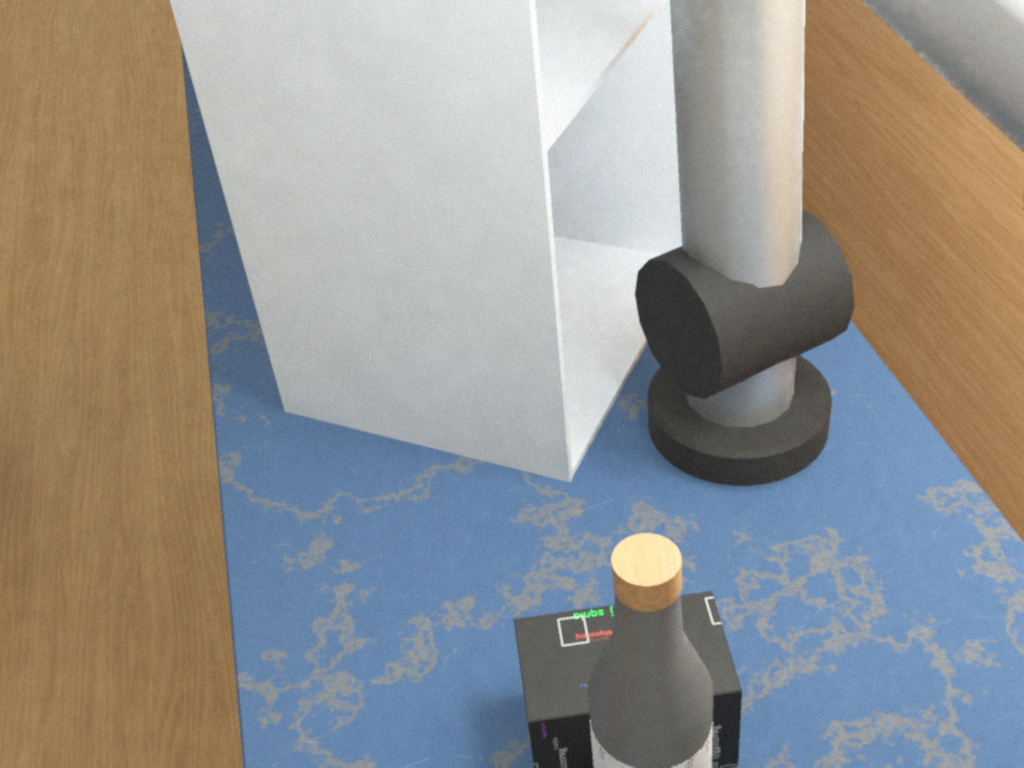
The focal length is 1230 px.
Q1. Between the bottle at [649, 669] and the spot at [25, 117], what's the distance?
A. 583.4 centimetres B. 344.7 centimetres
A1. B

Q2. What is the distance between the spot at [308, 474] and the spot at [575, 389], measured point to point?
A. 13.0 centimetres B. 21.7 centimetres
A2. B

Q3. Depth estimate for the bottle at [649, 669], please.
A. 107.4 centimetres B. 14.9 centimetres C. 55.5 centimetres D. 28.7 centimetres
A3. C

Q4. How far would I have to move to get from the spot at [665, 190] to the spot at [652, 430] in a straight line?
A. 17.3 centimetres B. 35.6 centimetres C. 24.8 centimetres D. 12.0 centimetres
A4. C

Q5. Work out how far the spot at [25, 117] is from the camera's viewpoint.
A. 60.1 centimetres B. 108.6 centimetres C. 354.4 centimetres D. 196.2 centimetres
A5. C

Q6. Give the depth of the spot at [665, 190] relative to the camera.
A. 105.3 centimetres B. 180.9 centimetres
A6. A

